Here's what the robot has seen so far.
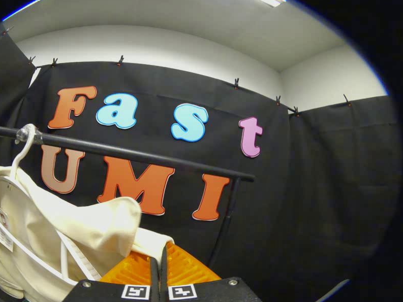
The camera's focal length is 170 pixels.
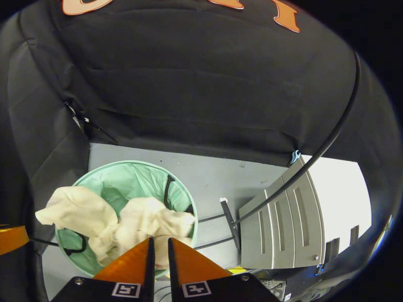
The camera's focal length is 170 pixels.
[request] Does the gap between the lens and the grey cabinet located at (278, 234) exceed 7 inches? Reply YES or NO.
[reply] YES
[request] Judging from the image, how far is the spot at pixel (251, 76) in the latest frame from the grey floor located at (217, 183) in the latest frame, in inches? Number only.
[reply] 28.3
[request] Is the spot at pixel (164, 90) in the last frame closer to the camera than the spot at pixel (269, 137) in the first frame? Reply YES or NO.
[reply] YES
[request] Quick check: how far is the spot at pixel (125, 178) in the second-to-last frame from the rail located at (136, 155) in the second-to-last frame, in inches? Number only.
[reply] 23.9
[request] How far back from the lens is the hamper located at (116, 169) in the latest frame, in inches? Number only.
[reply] 17.9
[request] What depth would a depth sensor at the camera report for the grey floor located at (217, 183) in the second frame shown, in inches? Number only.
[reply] 38.6
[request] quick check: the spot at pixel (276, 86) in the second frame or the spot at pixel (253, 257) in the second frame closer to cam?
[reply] spot at pixel (253, 257) in the second frame
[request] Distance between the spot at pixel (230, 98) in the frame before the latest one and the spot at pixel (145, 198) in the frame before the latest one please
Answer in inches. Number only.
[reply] 35.8
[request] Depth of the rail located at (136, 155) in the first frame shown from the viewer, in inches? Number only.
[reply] 9.6
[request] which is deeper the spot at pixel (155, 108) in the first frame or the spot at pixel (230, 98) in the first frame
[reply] spot at pixel (230, 98) in the first frame
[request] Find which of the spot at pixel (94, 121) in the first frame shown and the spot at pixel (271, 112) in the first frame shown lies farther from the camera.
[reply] spot at pixel (271, 112) in the first frame shown
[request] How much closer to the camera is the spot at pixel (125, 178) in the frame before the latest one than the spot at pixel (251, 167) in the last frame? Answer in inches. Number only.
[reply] 15.6
